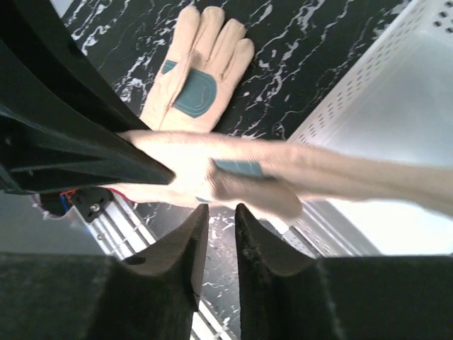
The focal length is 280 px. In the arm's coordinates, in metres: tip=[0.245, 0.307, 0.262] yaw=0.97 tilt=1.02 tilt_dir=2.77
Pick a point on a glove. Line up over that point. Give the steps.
Glove: pixel (208, 59)
Going straight down, the gripper lands at: (226, 209)
Gap right in the picture ≈ -0.108 m
Gap up in the picture ≈ 0.218 m
Picture right, in the arm's axes = (cos(yaw), sin(yaw)) = (cos(0.97), sin(0.97)) = (0.565, 0.825)
Picture up, in the arm's axes = (-sin(yaw), cos(yaw)) = (-0.825, 0.565)
Move = gap right · picture right + gap up · picture up = -0.108 · (0.565, 0.825) + 0.218 · (-0.825, 0.565) = (-0.241, 0.034) m
Target = tip + move = (0.245, 0.307) + (-0.241, 0.034) = (0.004, 0.341) m
Length of the move = √((-0.241)² + 0.034²) = 0.243 m
Already lined up (within 0.02 m)? 0.243 ≥ 0.02, so no
